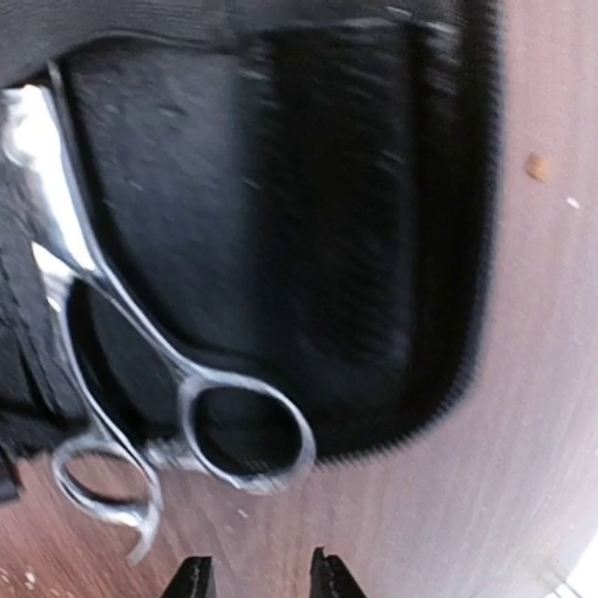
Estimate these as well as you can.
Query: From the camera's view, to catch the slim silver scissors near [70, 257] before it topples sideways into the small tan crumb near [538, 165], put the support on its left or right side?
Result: Right
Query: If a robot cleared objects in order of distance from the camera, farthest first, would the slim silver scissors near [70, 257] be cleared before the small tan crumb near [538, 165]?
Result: No
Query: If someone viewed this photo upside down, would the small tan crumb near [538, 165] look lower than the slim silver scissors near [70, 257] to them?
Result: Yes
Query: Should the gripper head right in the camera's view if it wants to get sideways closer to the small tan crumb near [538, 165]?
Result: Yes
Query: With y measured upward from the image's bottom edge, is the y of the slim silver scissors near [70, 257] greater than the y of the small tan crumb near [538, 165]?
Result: No
